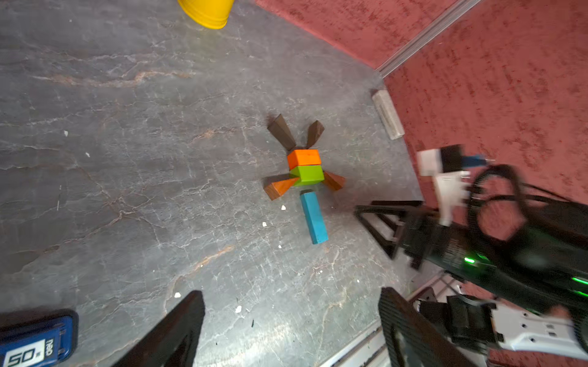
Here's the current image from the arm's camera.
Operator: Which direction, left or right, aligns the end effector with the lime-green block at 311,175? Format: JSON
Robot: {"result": "right"}
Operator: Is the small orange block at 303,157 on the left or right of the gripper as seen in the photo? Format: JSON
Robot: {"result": "right"}
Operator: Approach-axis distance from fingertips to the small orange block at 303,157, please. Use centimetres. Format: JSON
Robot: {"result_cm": 31.1}
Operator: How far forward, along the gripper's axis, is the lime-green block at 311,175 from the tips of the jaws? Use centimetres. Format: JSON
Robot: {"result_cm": 29.5}
